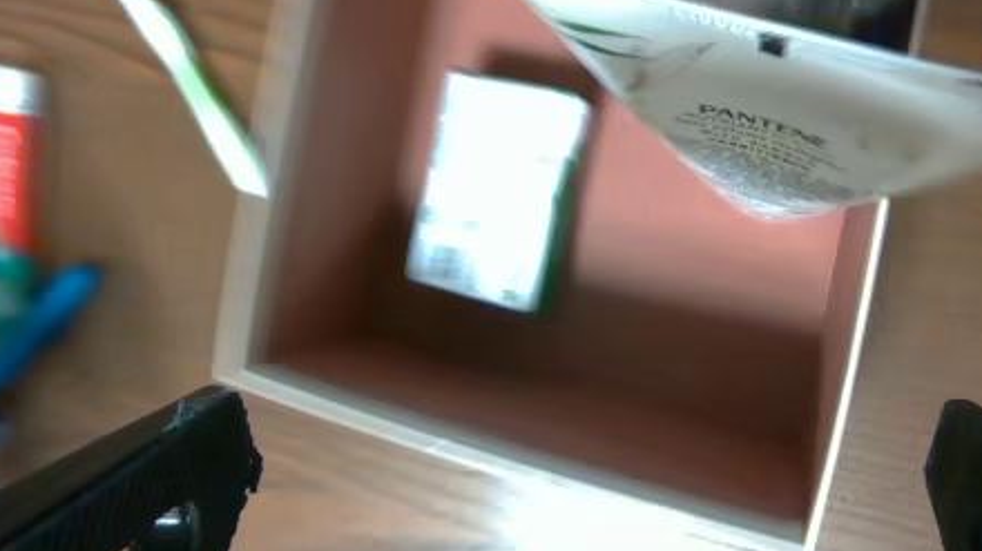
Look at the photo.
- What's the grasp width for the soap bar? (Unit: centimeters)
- Best guess: 6cm.
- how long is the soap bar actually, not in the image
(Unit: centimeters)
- I make the soap bar about 9cm.
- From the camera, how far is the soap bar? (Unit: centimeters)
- The soap bar sits about 28cm away.
